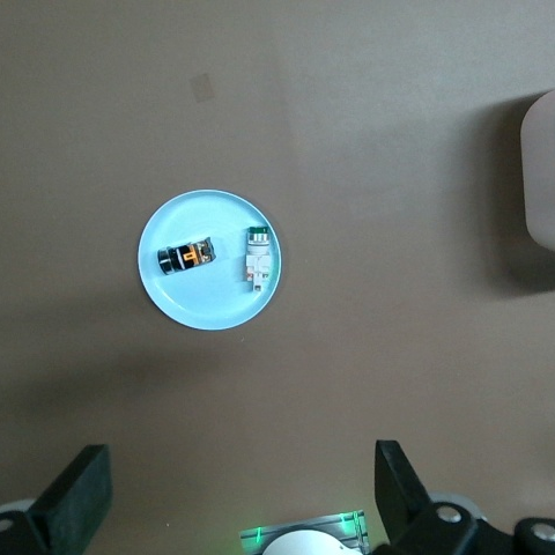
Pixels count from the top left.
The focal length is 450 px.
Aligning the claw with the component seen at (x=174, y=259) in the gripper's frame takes 11.7 cm left and 5.5 cm up.
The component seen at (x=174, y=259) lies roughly 42.8 cm from the fingertips.
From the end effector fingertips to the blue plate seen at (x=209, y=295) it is 44.8 cm.
